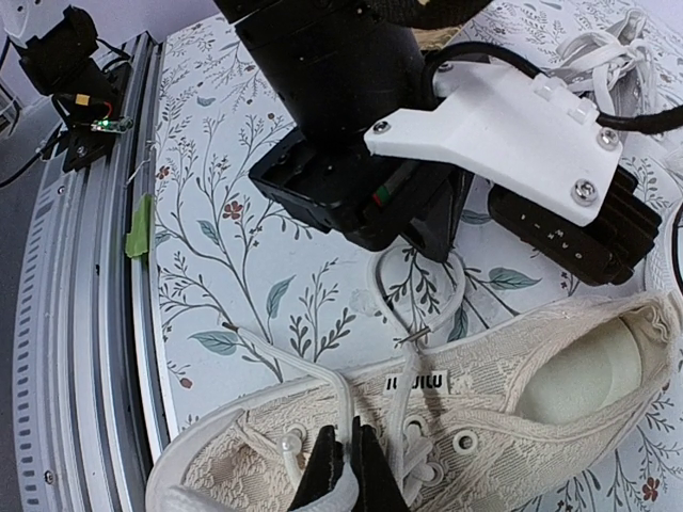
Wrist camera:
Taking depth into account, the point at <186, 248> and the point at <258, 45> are 0.17 m apart.
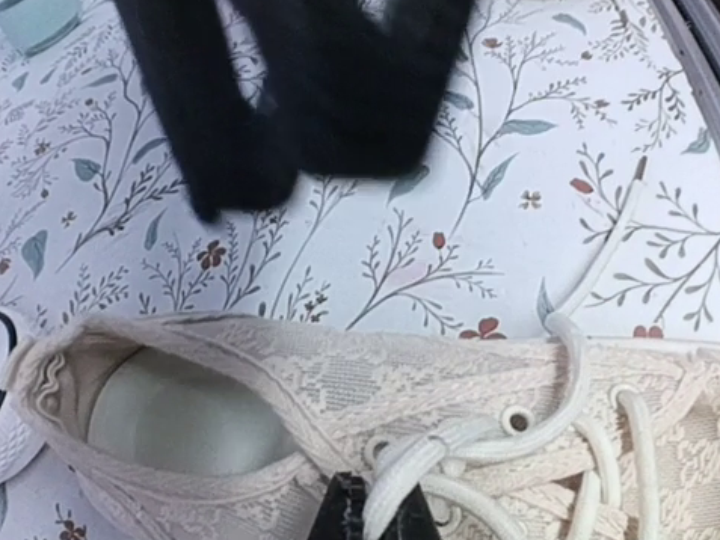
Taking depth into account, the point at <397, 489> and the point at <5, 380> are 0.09 m apart.
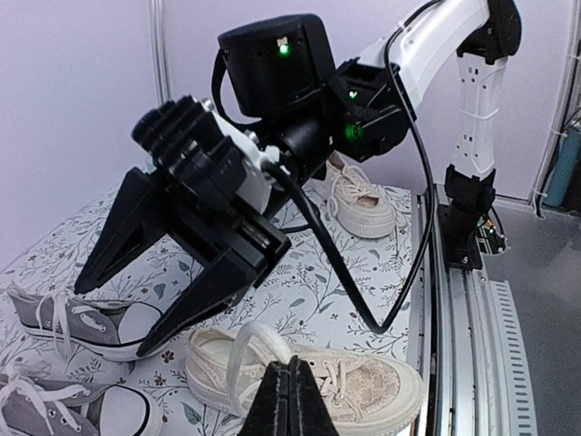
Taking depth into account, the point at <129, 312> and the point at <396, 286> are 0.37 m apart.
